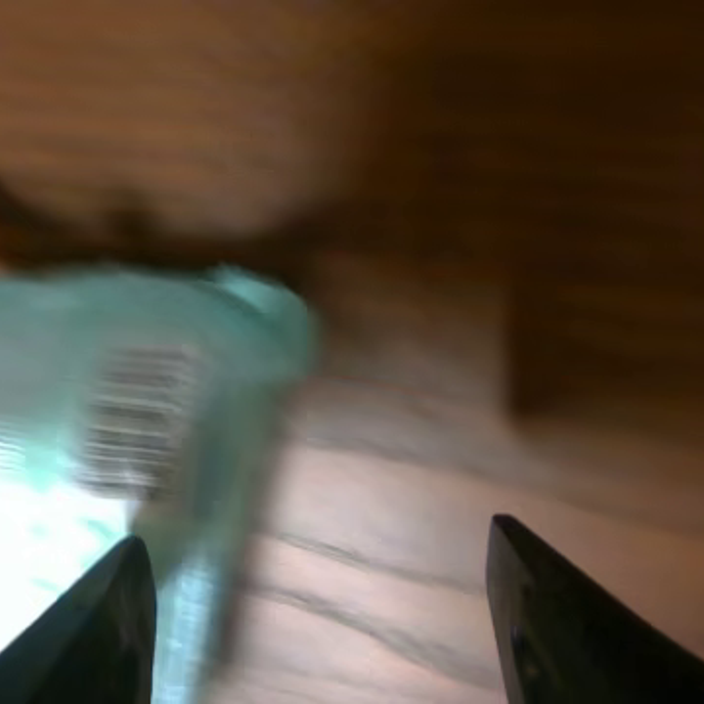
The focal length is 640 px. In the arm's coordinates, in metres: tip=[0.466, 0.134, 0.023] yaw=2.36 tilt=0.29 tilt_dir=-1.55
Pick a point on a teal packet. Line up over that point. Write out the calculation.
Teal packet: at (47, 409)
Going straight down, the gripper lands at: (334, 491)
Offset right in the picture ≈ -0.059 m
Offset up in the picture ≈ 0.013 m
Picture right, in the arm's axes = (cos(yaw), sin(yaw)) = (cos(2.36), sin(2.36)) = (-0.710, 0.704)
Picture up, in the arm's axes = (-sin(yaw), cos(yaw)) = (-0.704, -0.710)
Move = offset right * picture right + offset up * picture up = -0.059 * (-0.710, 0.704) + 0.013 * (-0.704, -0.710) = (0.033, -0.051) m
New position = tip + move = (0.466, 0.134) + (0.033, -0.051) = (0.499, 0.083) m
Distance to move = sqrt(0.033^2 + (-0.051)^2) = 0.061 m
Lined up already (within 0.02 m)? 0.061 >= 0.02, so no
